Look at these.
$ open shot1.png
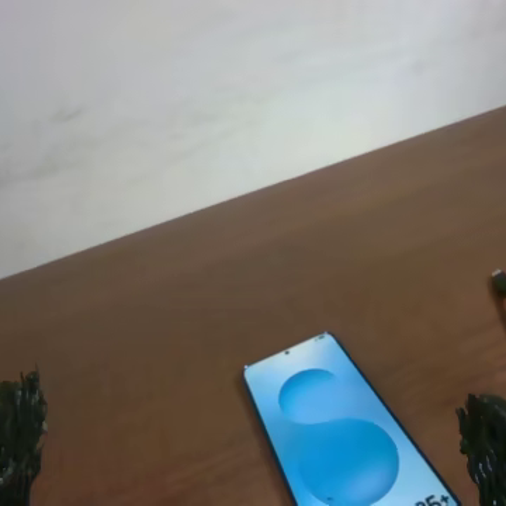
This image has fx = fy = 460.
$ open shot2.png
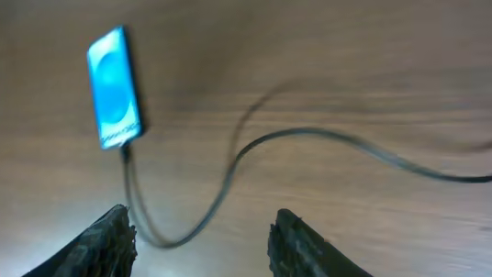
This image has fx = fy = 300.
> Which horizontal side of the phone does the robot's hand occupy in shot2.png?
right
